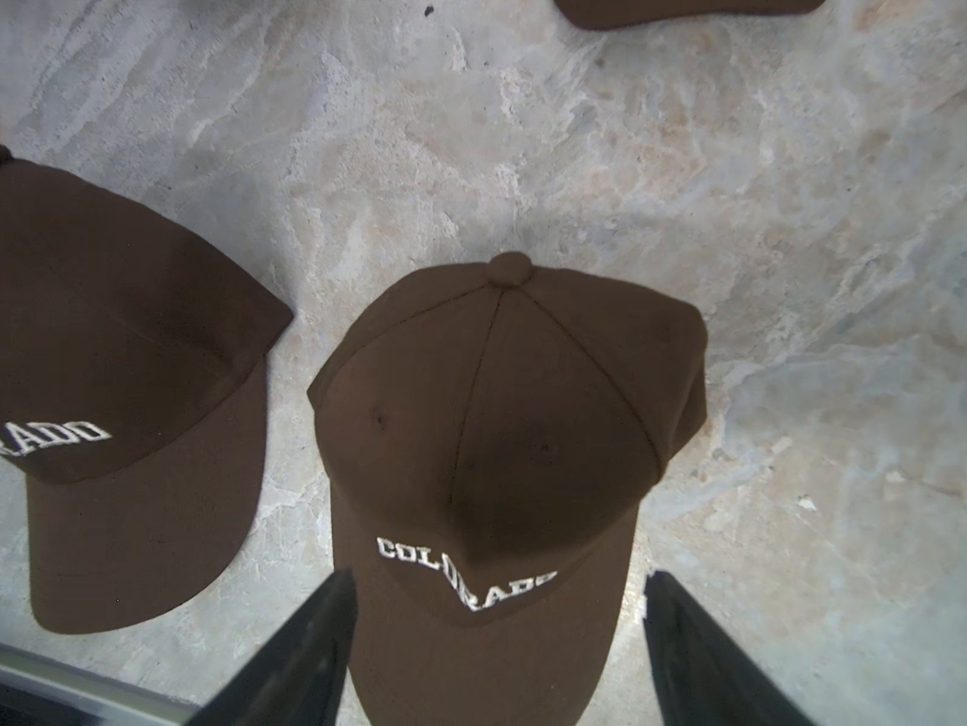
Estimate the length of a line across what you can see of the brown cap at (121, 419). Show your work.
True span ~ 21.1 cm
Opposite edges: (121, 197), (121, 626)
Span in the image = 626 - 197 = 429 px
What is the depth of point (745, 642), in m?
0.209
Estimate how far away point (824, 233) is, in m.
0.211
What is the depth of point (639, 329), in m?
0.137
